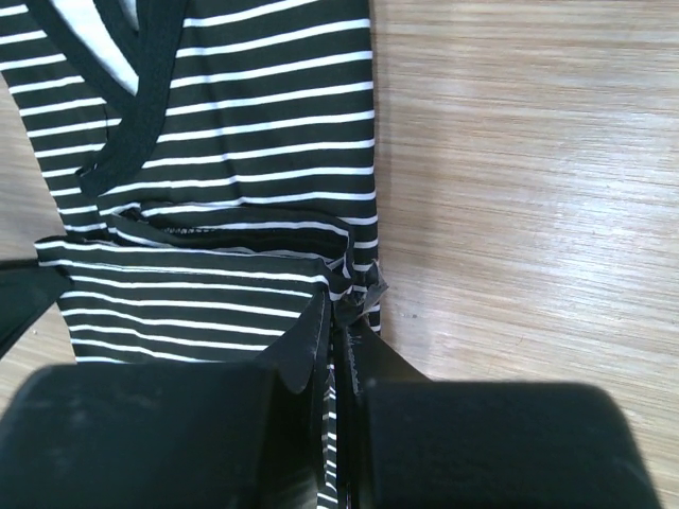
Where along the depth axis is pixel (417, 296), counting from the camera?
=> Looks like 17.2 cm.
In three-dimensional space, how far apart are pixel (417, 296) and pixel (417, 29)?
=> That's roughly 9.9 cm.
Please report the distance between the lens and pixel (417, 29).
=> Around 13.7 cm.
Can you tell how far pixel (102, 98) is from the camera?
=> That's 17.5 cm.
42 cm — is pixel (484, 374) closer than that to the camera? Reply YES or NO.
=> YES
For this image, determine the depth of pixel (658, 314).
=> 14.7 cm.
